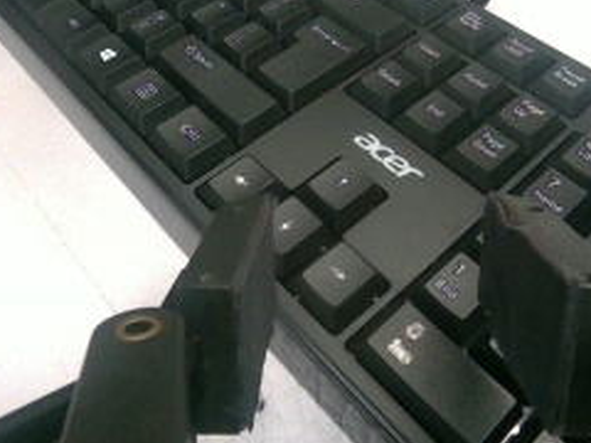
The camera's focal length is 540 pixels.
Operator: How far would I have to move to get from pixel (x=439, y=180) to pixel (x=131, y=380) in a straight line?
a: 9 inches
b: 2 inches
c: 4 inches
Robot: c
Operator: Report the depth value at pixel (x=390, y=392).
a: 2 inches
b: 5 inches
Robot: b
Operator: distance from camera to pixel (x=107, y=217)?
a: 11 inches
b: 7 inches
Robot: b
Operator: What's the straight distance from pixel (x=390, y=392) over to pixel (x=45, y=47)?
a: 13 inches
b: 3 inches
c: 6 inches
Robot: c
